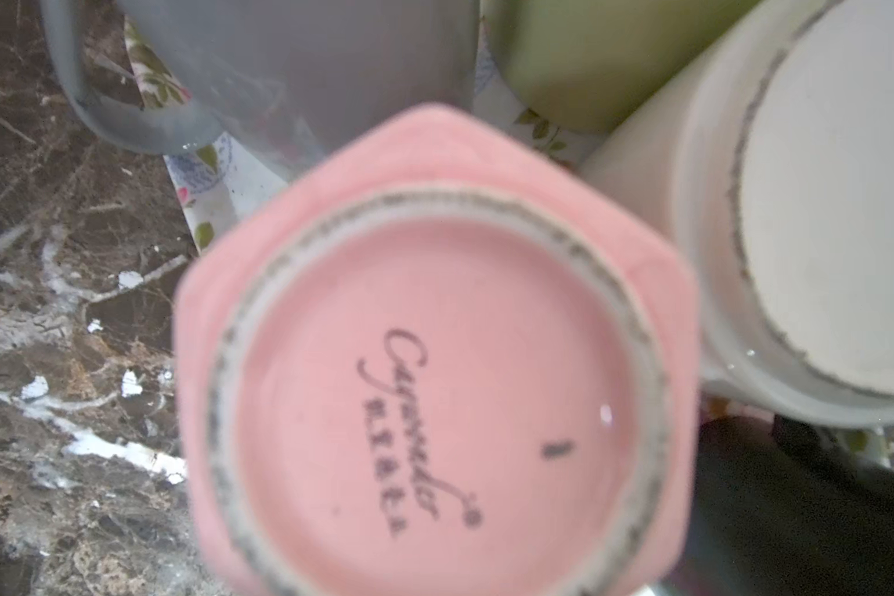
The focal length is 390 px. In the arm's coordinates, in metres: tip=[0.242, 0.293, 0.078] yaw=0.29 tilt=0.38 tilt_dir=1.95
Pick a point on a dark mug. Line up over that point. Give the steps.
Dark mug: at (785, 570)
Going straight down, the gripper lands at: (440, 458)
Offset right in the image: about 0.090 m
Offset up in the image: about -0.005 m
Image right, in the arm's axes = (cos(yaw), sin(yaw)) = (cos(0.29), sin(0.29)) = (0.958, 0.286)
Image up, in the arm's axes = (-sin(yaw), cos(yaw)) = (-0.286, 0.958)
Move = offset right * image right + offset up * image up = 0.090 * (0.958, 0.286) + (-0.005) * (-0.286, 0.958) = (0.088, 0.021) m
Target = tip + move = (0.242, 0.293) + (0.088, 0.021) = (0.330, 0.314) m
Length of the move = sqrt(0.088^2 + 0.021^2) = 0.090 m
Lined up before moving (within 0.02 m)? 0.090 >= 0.02, so no
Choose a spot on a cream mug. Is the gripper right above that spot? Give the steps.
Cream mug: at (846, 207)
Going straight down, the gripper lands at: (440, 458)
Offset right in the image: about 0.072 m
Offset up in the image: about 0.074 m
Image right, in the arm's axes = (cos(yaw), sin(yaw)) = (cos(0.29), sin(0.29)) = (0.958, 0.286)
Image up, in the arm's axes = (-sin(yaw), cos(yaw)) = (-0.286, 0.958)
Move = offset right * image right + offset up * image up = 0.072 * (0.958, 0.286) + 0.074 * (-0.286, 0.958) = (0.048, 0.091) m
Target = tip + move = (0.242, 0.293) + (0.048, 0.091) = (0.290, 0.384) m
Length of the move = sqrt(0.048^2 + 0.091^2) = 0.103 m
Lined up (within 0.02 m)? 0.103 >= 0.02, so no
